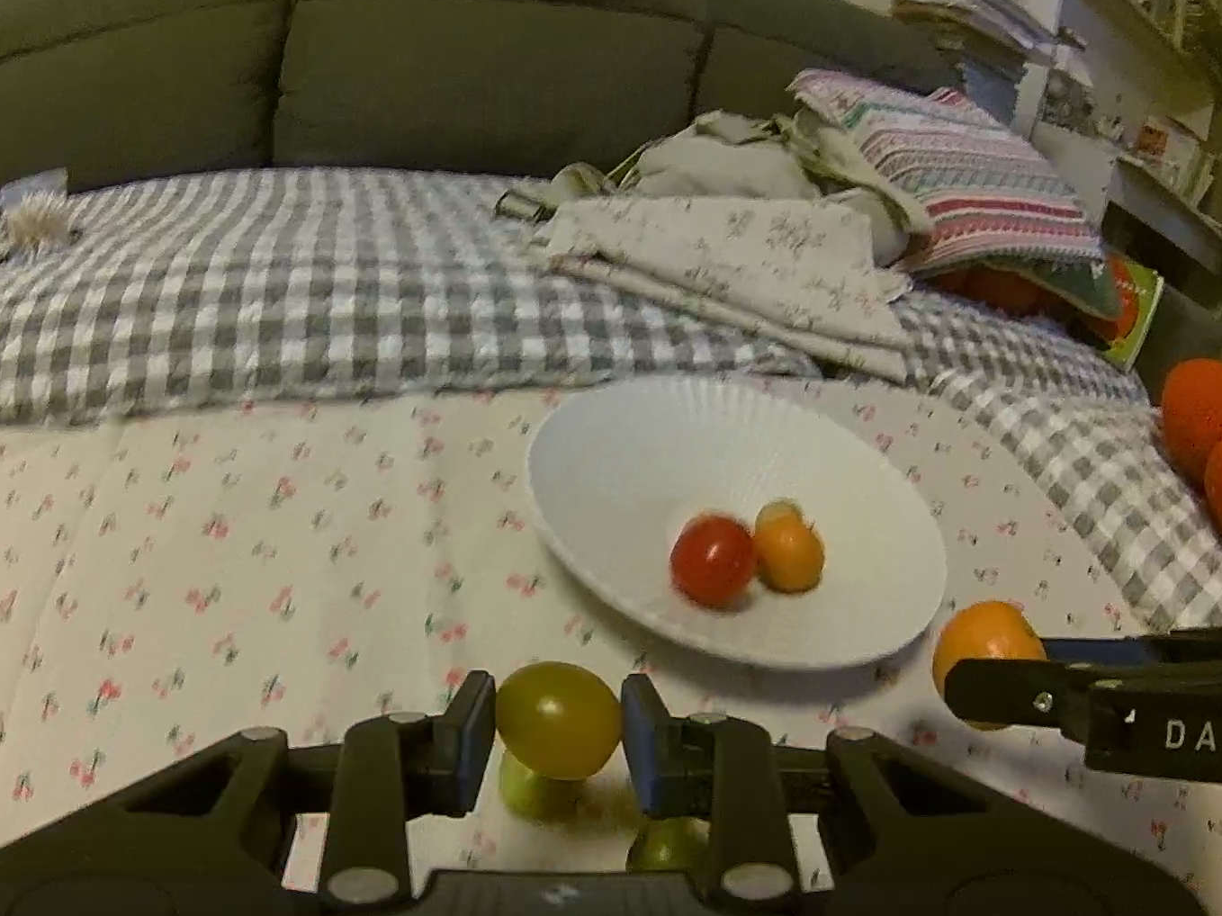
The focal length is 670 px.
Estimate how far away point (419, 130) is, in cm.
74.8
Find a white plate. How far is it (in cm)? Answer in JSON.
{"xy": [624, 463], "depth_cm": 35.1}
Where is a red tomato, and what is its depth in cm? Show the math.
Pixel: (710, 561)
Edge pixels: (693, 600), (734, 519)
Apparent size = √((734 - 693)² + (600 - 519)²) = 91 px
Actual size ≈ 3.8 cm
Distance = focal length × actual size / apparent size = 670 × 3.8 / 91 = 28.0 cm
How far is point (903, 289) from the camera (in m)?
0.558
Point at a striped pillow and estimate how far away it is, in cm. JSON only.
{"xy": [995, 199], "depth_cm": 54.8}
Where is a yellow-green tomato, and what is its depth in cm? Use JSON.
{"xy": [560, 719], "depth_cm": 14.5}
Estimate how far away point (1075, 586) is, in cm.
32.2
